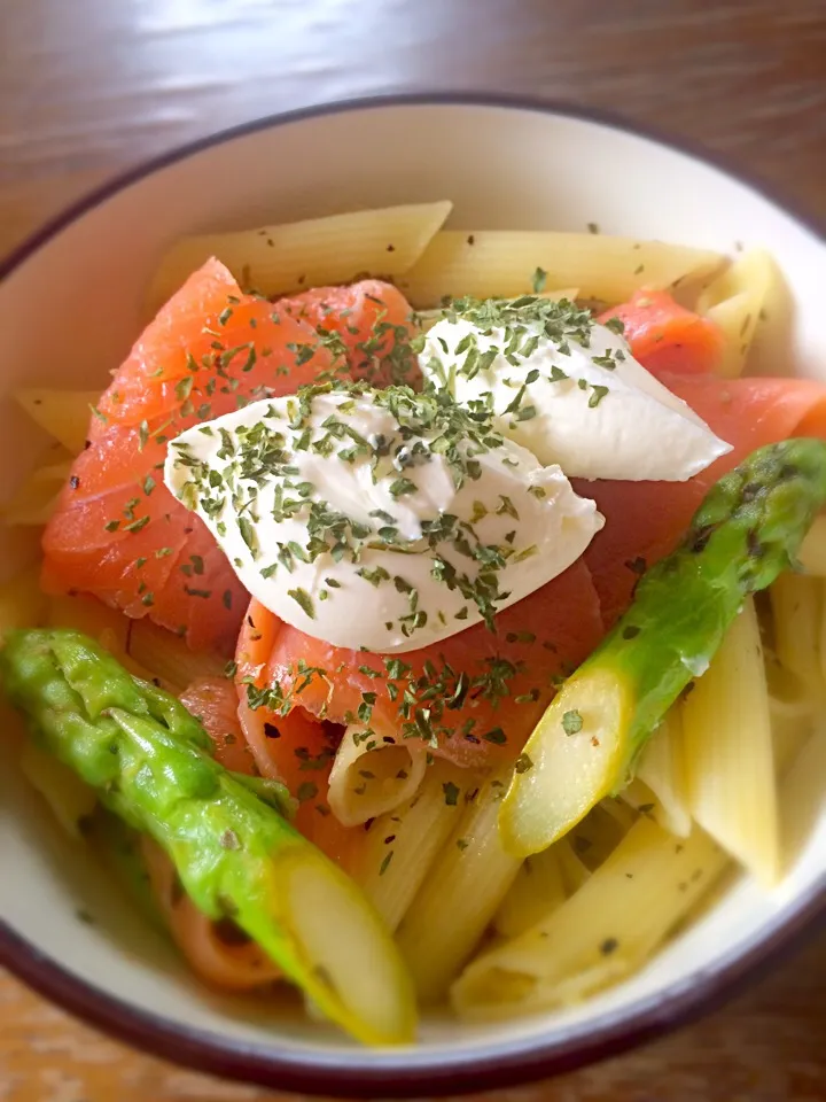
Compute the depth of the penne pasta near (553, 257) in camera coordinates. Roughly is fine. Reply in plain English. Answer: Looking through the camera, the penne pasta near (553, 257) is about 0.22 m away.
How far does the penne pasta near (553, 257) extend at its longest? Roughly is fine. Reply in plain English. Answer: The span of the penne pasta near (553, 257) along its longest direction is 0.05 m.
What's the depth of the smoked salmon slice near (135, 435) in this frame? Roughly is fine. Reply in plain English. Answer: The depth of the smoked salmon slice near (135, 435) is 0.20 m.
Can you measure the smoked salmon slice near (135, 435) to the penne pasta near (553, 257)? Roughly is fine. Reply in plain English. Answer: Going straight from the smoked salmon slice near (135, 435) to the penne pasta near (553, 257) covers 0.07 m.
